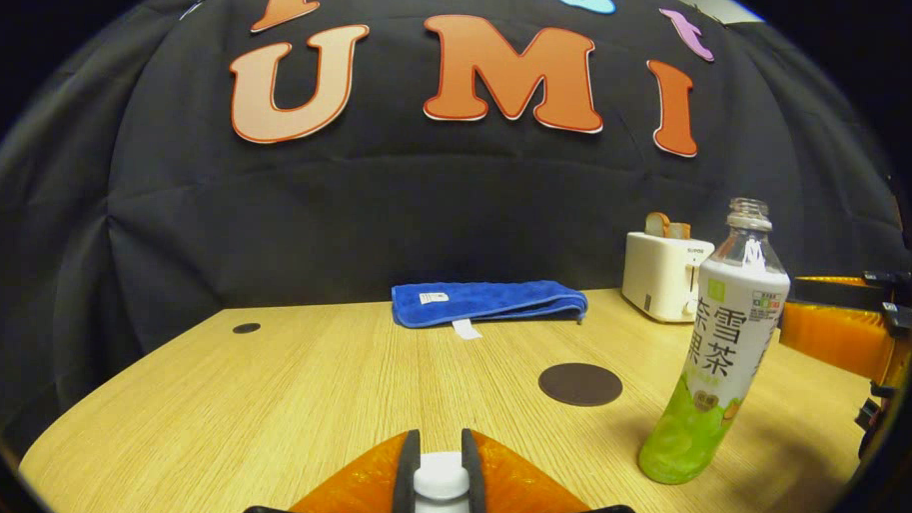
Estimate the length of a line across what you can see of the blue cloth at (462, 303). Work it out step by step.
Physical span ~ 36.2 cm
Edge pixels: (392, 307), (585, 297)
Span in pixels = sqrt((585 - 392)**2 + (307 - 297)**2) = 193 px
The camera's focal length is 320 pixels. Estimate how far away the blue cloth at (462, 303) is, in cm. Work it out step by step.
Depth = focal length * physical span / span in pixels = 320 * 36.2 / 193 = 60.0 cm
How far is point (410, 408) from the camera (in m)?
0.321
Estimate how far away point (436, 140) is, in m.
0.525
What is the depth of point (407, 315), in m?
0.583
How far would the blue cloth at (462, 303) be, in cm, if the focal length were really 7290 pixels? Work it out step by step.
Depth = focal length * physical span / span in pixels = 7290 * 36.2 / 193 = 1367.3 cm
